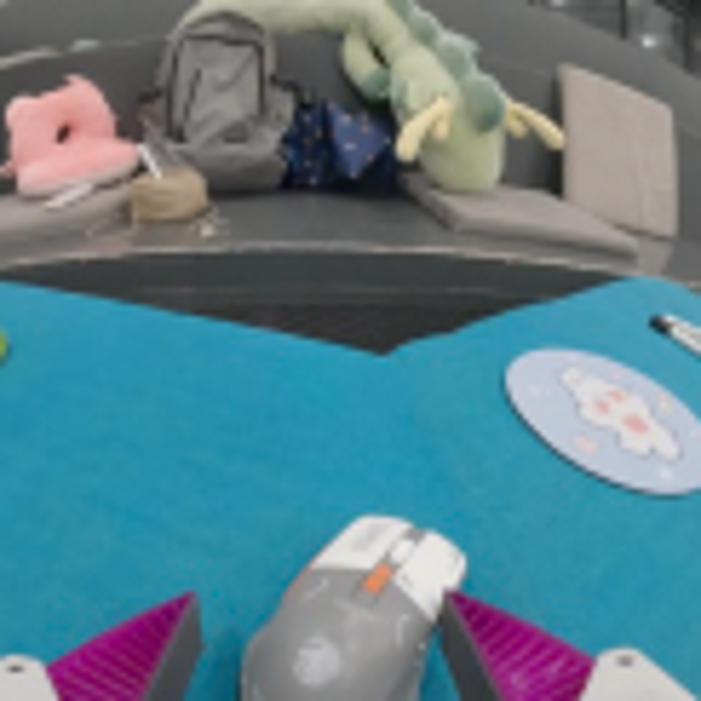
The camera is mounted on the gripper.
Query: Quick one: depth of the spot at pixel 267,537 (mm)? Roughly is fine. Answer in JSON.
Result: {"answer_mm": 244}
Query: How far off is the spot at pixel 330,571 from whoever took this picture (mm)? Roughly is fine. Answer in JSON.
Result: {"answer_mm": 195}
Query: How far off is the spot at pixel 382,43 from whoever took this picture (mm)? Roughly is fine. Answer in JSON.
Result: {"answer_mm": 1020}
